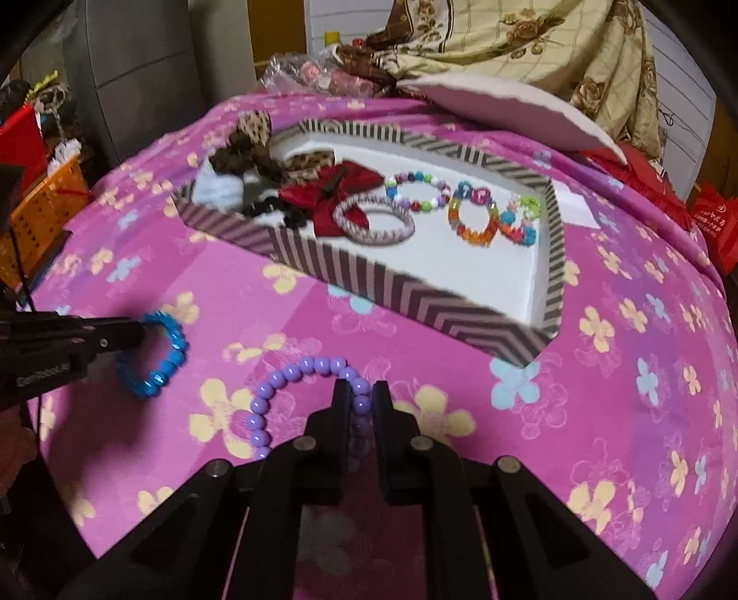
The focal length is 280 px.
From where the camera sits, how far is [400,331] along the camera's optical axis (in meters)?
0.166

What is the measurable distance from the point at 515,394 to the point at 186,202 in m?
0.293

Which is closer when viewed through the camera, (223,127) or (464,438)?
(464,438)

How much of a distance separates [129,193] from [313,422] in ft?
1.559

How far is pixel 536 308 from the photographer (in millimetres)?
161

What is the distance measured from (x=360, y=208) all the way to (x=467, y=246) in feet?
0.311

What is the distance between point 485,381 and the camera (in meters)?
0.145

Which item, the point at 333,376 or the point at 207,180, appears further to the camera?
the point at 207,180

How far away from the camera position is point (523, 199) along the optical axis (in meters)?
0.250

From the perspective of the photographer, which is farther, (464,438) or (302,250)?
(302,250)

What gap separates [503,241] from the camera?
213 mm

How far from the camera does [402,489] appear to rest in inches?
2.59

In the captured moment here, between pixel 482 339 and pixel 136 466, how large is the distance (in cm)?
22.0

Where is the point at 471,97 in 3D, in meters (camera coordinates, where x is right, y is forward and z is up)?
(0.193, 0.338, 0.366)

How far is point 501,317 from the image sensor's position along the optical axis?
0.126 m

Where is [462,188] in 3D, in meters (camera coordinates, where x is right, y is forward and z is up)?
(0.102, 0.237, 0.122)

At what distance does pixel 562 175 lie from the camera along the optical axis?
0.327 metres

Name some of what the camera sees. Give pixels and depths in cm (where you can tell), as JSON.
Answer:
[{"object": "striped box", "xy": [415, 300], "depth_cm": 15.2}, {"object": "purple bead bracelet", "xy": [286, 396]}]
